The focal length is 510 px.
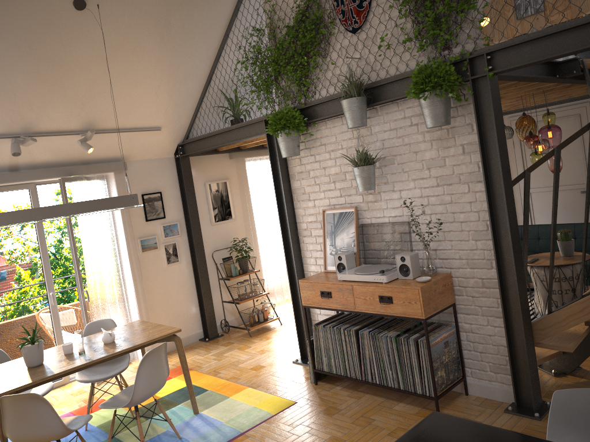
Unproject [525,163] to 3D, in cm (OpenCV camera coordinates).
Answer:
(364, -57, 806)

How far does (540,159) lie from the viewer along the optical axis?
3503mm

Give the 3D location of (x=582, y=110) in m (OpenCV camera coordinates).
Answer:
(4.15, -1.29, 7.36)

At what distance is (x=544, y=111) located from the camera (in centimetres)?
774

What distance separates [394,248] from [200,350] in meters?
3.05

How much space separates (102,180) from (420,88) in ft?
12.6

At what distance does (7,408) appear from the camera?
10.4 ft

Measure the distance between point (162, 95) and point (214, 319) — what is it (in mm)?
2862

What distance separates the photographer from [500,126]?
137 inches

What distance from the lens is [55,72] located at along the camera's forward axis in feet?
15.4

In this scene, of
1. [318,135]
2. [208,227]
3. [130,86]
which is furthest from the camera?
[208,227]

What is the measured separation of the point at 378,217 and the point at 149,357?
213cm

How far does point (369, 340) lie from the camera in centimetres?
405

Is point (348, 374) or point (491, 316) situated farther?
point (348, 374)

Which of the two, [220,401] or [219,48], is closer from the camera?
[220,401]

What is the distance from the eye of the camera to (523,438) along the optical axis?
1.64 meters

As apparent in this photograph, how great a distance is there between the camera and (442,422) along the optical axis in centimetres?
182

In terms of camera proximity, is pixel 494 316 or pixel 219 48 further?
pixel 219 48

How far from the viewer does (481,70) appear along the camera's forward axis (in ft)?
11.5

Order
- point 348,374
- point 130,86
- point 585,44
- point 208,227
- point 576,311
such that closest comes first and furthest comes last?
1. point 585,44
2. point 576,311
3. point 348,374
4. point 130,86
5. point 208,227

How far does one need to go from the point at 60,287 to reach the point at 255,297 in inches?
1966

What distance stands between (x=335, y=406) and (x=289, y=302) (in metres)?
3.42

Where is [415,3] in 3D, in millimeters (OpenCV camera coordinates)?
(881, -1429, 3725)
